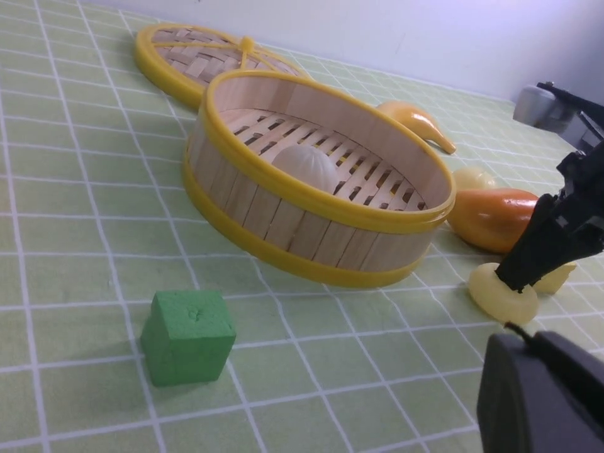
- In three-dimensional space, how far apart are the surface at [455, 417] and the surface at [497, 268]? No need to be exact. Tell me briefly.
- The Euclidean distance from the surface at [455, 417] to the surface at [497, 268] measures 15 centimeters.
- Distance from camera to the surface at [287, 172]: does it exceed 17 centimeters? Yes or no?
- yes
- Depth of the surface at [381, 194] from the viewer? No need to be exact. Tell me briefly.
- The surface at [381, 194] has a depth from the camera of 50 centimeters.
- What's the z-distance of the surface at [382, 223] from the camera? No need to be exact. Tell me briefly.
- The surface at [382, 223] is at a depth of 38 centimeters.
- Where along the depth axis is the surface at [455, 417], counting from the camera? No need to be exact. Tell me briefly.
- In camera coordinates, the surface at [455, 417] has a depth of 34 centimeters.
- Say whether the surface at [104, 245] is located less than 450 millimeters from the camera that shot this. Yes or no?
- yes
